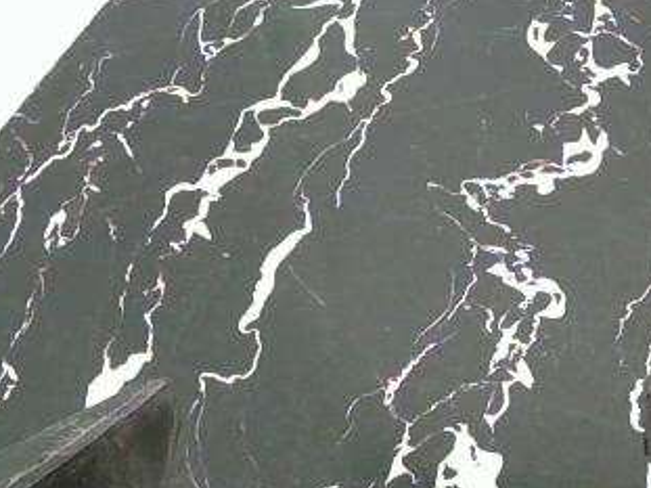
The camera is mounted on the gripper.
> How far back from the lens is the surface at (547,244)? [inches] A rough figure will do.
11 inches or so.
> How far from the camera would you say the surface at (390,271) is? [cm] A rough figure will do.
Its depth is about 29 centimeters.
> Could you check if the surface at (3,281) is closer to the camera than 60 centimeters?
Yep.
